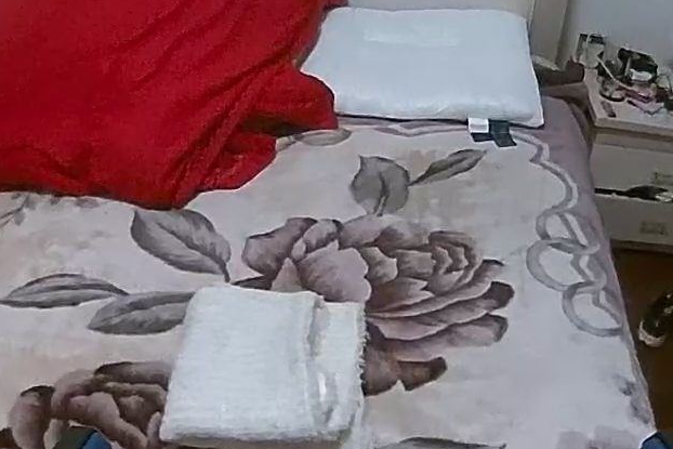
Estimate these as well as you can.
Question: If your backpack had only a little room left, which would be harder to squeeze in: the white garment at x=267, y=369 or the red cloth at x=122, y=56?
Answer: The red cloth

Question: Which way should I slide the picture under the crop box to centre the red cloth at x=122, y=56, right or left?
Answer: Right

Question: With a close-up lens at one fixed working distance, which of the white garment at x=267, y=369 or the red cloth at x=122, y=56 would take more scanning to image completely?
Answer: The red cloth

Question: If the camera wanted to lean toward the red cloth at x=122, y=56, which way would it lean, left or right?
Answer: Left

